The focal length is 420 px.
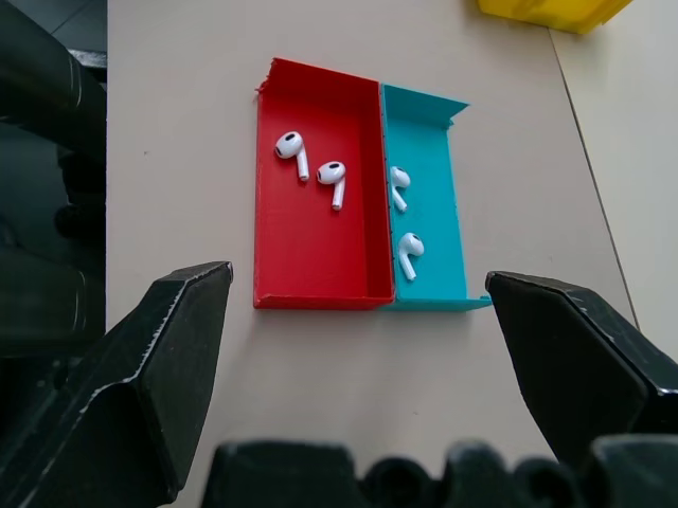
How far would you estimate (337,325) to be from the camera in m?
0.237

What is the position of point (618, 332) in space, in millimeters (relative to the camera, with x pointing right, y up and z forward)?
(45, -13, 66)

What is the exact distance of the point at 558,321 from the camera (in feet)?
0.245

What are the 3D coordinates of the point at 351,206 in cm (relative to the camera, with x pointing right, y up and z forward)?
(1.1, 3.0, 26.4)

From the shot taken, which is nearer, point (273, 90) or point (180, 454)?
point (180, 454)

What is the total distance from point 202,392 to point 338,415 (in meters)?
0.153

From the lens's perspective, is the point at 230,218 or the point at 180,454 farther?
the point at 230,218

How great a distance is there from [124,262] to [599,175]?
38.2cm

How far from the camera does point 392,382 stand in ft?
0.775

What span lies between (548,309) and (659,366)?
0.78 inches

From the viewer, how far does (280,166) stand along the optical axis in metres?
0.255

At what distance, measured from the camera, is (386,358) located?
24.0 centimetres

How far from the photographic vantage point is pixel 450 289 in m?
0.271

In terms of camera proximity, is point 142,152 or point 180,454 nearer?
point 180,454

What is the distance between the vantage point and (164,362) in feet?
0.208

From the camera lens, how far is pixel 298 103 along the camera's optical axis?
0.272m

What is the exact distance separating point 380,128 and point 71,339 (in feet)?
1.088

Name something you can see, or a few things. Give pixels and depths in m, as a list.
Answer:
- blue tray (403,220): 0.274 m
- red tray (310,167): 0.262 m
